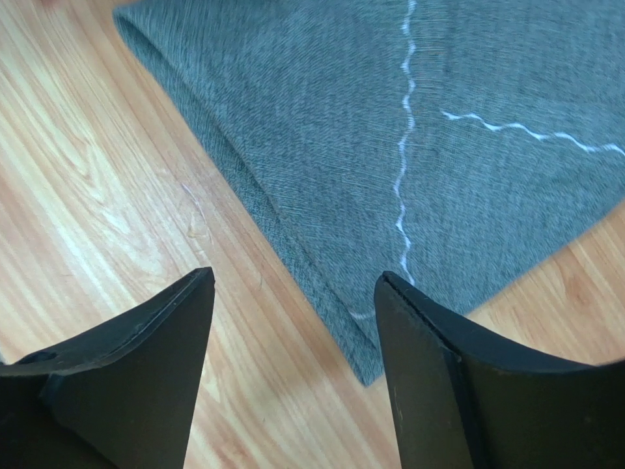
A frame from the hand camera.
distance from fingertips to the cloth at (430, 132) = 13.2 cm
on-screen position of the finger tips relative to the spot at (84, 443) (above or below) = above
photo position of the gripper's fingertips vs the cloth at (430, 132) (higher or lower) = lower
